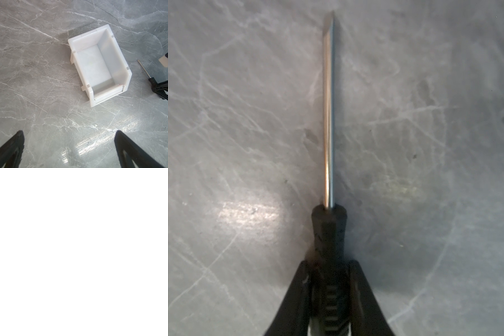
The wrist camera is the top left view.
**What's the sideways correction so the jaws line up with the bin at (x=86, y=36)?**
It comes to 1.6 in to the right.

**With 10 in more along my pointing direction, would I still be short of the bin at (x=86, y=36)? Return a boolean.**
false

